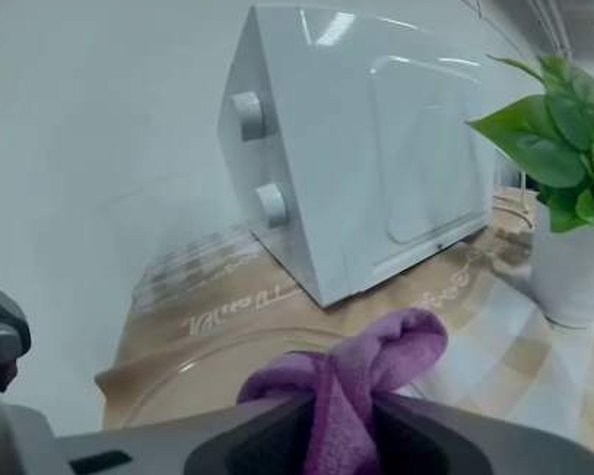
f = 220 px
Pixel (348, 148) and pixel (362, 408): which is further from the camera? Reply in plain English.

For pixel (348, 148) versus pixel (362, 408), the deeper object is pixel (348, 148).

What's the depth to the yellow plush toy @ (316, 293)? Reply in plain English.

I don't see any yellow plush toy in this image.

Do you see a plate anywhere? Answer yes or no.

yes

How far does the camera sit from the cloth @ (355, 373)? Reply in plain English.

The image puts the cloth @ (355, 373) at a depth of 8.2 centimetres.

